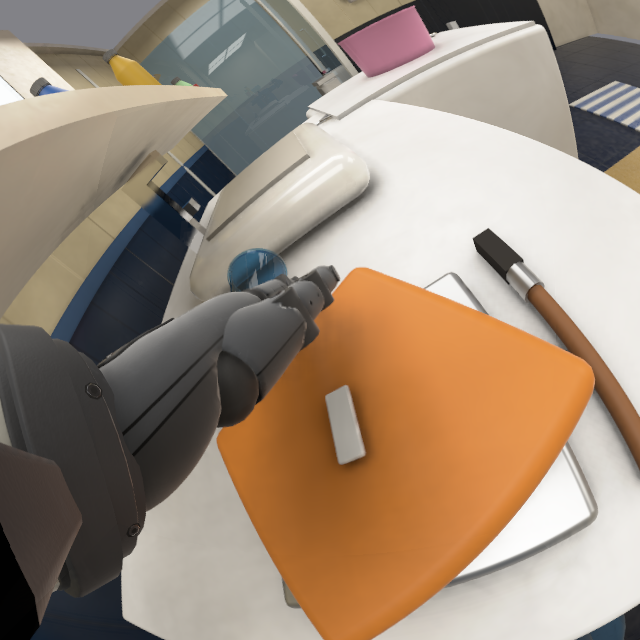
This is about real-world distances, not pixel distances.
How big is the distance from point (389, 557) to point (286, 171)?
23.43 inches

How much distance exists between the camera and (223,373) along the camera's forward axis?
8.1 centimetres

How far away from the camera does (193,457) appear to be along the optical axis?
6.4cm

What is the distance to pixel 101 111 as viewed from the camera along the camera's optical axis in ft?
0.674

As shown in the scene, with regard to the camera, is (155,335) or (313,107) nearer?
(155,335)

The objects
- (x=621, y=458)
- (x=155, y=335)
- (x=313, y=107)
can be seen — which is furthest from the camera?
(x=313, y=107)

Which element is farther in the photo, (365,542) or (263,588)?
(263,588)

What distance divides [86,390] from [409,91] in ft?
4.053

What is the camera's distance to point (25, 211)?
193 mm

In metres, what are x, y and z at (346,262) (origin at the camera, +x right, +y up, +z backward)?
(0.037, 0.081, -0.417)

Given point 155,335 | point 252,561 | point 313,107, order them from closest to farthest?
point 155,335
point 252,561
point 313,107

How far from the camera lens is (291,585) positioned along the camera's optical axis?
13.3 centimetres

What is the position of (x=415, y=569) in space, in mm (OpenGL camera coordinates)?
(47, -122, -106)

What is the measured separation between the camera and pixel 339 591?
0.384ft

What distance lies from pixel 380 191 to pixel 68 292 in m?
0.943

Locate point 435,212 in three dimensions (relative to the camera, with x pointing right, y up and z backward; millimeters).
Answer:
(153, 142, -361)

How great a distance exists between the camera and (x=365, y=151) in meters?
0.615

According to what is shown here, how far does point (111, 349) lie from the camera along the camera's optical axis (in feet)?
2.574

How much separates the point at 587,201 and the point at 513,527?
325 mm

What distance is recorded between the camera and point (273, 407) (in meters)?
0.229

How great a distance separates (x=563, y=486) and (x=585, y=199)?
0.971ft

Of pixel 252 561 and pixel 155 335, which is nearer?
pixel 155 335

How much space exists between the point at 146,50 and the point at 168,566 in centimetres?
360.0
